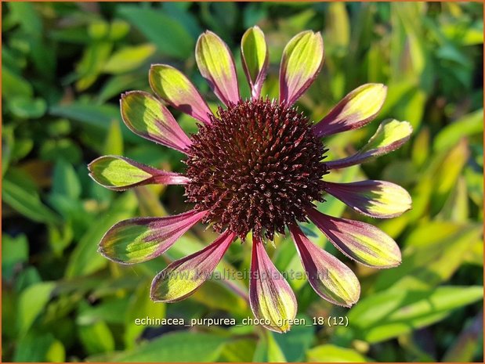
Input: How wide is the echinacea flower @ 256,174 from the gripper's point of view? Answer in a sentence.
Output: To grasp the echinacea flower @ 256,174, the gripper must open about 2.9 inches.
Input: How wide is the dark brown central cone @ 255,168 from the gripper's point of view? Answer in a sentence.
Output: To grasp the dark brown central cone @ 255,168, the gripper must open about 1.3 inches.
